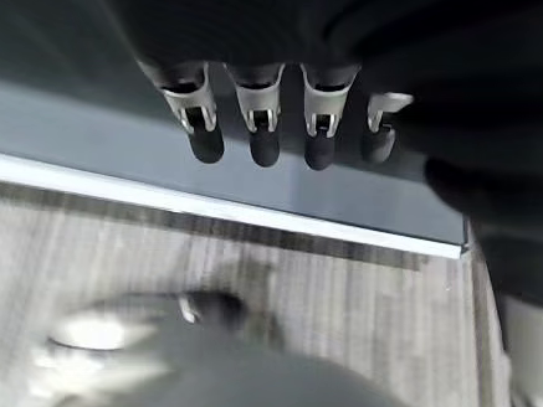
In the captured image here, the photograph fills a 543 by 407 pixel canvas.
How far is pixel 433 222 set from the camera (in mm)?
527

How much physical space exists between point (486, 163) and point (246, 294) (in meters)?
0.570

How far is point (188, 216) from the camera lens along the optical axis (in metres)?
0.631

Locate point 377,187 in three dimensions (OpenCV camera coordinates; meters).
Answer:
(0.148, -0.022, 0.528)

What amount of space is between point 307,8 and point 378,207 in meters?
0.472

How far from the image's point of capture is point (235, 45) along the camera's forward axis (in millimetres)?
89

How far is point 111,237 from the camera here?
23.87 inches

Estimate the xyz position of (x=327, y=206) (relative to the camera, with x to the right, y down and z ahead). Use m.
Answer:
(0.075, 0.004, 0.507)

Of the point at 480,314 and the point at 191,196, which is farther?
the point at 480,314

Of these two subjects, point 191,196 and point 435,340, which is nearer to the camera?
point 191,196

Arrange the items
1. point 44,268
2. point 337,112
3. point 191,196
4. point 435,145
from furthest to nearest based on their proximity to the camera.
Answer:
1. point 44,268
2. point 191,196
3. point 337,112
4. point 435,145

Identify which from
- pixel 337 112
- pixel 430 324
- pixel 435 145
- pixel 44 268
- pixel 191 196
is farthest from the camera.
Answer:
pixel 430 324

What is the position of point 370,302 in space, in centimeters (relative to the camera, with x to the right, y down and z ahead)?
(16.8, 16.7, 63.4)

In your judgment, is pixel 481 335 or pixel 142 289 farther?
pixel 481 335

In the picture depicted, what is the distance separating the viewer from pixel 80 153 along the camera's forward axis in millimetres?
476

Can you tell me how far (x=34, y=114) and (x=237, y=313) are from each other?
368 millimetres

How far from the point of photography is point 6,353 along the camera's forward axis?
547 mm

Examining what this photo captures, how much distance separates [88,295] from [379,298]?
446 millimetres

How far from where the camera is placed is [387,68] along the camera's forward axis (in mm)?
68

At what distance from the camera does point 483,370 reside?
63.1cm

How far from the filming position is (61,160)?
18.51 inches

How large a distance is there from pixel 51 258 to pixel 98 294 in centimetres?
8.4

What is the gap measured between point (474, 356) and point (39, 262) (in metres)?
0.702
